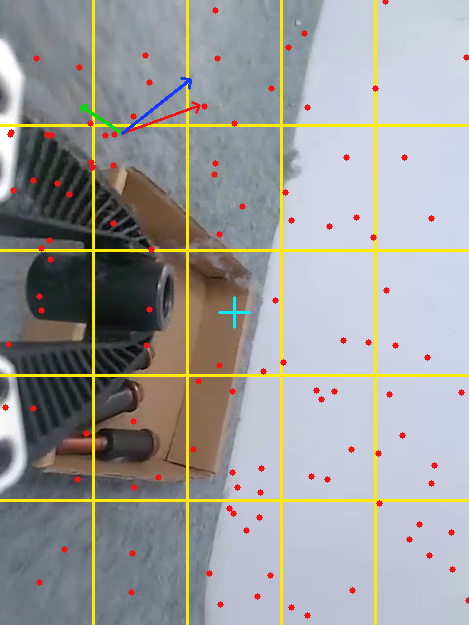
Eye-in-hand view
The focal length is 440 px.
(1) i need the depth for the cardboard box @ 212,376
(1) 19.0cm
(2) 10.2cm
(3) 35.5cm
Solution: 3
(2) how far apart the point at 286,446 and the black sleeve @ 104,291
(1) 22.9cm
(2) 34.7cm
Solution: 2
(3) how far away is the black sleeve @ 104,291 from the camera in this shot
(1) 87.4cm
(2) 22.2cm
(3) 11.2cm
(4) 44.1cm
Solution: 3
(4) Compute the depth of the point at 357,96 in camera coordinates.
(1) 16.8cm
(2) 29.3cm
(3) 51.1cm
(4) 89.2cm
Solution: 3
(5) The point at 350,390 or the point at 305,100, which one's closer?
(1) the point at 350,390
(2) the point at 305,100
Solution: 1
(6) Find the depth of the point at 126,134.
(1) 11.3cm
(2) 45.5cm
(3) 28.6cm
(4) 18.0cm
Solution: 3
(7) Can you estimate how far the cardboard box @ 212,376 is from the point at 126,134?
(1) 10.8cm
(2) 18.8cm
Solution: 2
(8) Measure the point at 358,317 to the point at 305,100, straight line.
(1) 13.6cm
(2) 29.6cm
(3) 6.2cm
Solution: 2
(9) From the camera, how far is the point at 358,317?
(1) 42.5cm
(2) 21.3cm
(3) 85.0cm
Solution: 1
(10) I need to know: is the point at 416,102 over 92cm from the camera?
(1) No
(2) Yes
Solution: 1
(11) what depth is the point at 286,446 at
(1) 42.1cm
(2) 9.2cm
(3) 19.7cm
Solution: 1
